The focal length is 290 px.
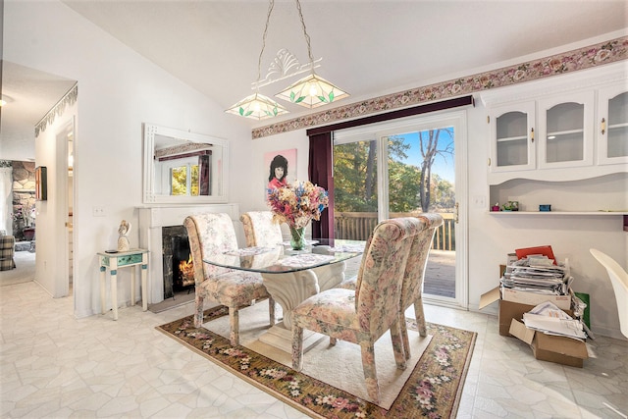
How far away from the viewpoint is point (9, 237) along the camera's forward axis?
5.16 meters

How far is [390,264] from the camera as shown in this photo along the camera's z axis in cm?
155

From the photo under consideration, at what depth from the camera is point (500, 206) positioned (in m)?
2.74

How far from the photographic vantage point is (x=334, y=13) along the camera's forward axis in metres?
2.43

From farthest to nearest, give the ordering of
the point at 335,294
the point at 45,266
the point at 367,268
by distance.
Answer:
1. the point at 45,266
2. the point at 335,294
3. the point at 367,268

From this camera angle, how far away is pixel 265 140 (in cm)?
464

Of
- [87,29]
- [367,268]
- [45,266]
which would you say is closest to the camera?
[367,268]

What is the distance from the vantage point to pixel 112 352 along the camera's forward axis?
219cm

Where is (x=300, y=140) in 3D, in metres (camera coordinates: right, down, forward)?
(-0.19, -1.01, 4.21)

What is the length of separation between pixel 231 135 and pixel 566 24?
157 inches

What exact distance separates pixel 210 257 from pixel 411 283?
1.63 meters

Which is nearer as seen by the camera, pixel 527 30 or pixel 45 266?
pixel 527 30

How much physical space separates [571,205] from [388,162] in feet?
5.87

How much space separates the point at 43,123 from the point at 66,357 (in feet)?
11.8

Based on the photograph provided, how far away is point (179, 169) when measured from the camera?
12.6 feet

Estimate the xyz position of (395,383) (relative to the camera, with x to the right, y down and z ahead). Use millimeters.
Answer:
(504, 1069, 1766)

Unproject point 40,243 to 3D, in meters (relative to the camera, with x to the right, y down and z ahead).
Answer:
(-3.92, 0.49, 4.11)

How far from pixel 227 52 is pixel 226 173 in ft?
5.70

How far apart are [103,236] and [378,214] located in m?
3.14

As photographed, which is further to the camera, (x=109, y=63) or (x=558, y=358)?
(x=109, y=63)

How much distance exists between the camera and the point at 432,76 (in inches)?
119

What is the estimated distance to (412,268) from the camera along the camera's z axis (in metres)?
1.99

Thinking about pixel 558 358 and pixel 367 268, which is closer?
pixel 367 268
